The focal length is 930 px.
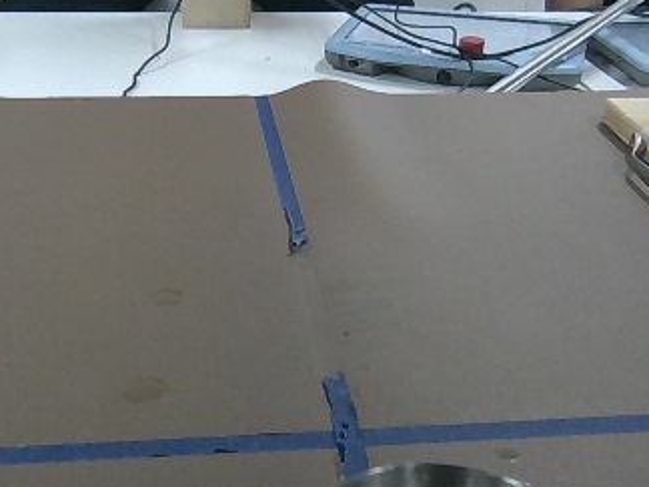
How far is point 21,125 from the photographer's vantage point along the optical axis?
24.62 inches

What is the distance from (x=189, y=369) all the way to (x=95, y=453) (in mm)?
61

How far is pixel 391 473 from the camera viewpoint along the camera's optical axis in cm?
15.8

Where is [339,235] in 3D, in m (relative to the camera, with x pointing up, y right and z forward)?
(0.004, 0.008, 0.498)

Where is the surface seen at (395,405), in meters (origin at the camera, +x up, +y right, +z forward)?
(-0.064, 0.028, 0.367)

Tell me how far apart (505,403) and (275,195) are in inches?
8.54

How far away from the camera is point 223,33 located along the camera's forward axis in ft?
4.098

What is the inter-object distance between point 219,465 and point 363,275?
0.155 meters

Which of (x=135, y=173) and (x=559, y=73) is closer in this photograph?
(x=135, y=173)

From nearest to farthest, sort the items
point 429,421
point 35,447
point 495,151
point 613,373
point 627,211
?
point 35,447, point 429,421, point 613,373, point 627,211, point 495,151

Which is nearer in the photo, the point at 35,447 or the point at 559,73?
the point at 35,447

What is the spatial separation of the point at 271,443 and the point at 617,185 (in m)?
0.324

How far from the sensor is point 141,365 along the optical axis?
383 millimetres

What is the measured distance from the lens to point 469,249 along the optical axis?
49.0 cm

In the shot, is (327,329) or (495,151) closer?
(327,329)

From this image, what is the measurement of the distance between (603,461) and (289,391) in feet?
0.399

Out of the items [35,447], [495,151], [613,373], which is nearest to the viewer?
[35,447]

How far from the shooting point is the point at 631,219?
20.90 inches

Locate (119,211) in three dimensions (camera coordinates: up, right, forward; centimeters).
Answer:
(1.8, -11.4, 51.2)

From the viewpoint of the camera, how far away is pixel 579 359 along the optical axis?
0.402 meters

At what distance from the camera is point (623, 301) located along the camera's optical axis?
0.448 m

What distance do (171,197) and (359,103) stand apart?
0.209 metres

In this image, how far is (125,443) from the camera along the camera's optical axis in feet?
1.109
